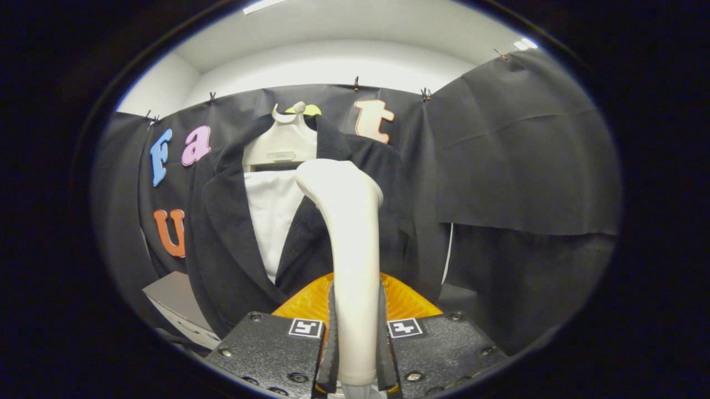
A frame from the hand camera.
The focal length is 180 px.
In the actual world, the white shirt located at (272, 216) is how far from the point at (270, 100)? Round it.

approximately 76 cm

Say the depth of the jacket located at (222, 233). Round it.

approximately 19 cm

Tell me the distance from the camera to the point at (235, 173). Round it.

approximately 22 cm

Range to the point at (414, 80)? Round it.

approximately 76 cm

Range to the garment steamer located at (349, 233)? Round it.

approximately 11 cm

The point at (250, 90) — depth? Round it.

approximately 60 cm

